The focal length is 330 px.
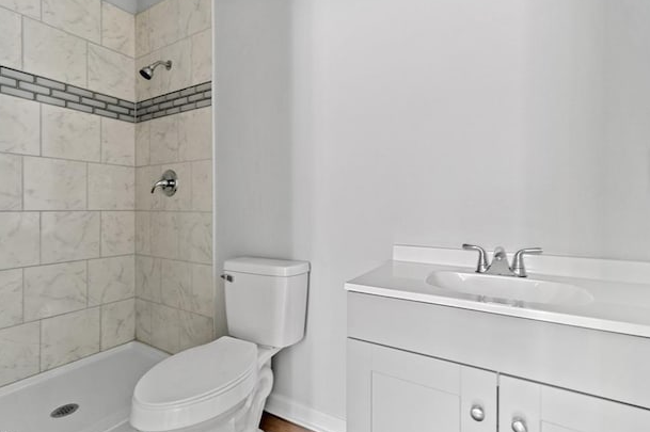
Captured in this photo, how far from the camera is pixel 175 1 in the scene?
6.24 feet

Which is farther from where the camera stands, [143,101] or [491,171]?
[143,101]

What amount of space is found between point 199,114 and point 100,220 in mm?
891

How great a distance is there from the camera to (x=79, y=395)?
1.63 meters

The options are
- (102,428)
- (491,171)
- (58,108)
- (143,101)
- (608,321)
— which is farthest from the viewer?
(143,101)

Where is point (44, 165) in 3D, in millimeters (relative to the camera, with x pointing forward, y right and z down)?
(1702, -1486, -266)

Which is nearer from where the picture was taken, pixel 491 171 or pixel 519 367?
pixel 519 367

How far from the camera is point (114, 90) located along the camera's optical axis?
202 cm

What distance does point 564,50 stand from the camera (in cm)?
100

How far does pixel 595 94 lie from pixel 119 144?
237cm

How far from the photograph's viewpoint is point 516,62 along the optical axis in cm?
106

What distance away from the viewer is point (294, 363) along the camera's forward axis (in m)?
1.51

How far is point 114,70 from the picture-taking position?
202 centimetres

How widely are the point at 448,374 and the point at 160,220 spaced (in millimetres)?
1831

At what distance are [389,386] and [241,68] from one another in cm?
156

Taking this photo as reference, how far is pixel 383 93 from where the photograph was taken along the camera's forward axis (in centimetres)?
128

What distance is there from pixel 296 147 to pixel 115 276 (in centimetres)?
149

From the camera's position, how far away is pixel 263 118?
1.59 m

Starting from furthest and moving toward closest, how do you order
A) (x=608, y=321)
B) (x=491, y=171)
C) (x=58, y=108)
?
(x=58, y=108) > (x=491, y=171) > (x=608, y=321)

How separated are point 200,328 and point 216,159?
37.3 inches

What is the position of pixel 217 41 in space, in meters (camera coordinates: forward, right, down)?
(1.75, -0.59, -0.95)

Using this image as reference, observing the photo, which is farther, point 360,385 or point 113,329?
point 113,329

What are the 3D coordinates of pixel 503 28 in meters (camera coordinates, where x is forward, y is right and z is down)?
(1.07, 0.58, -0.62)
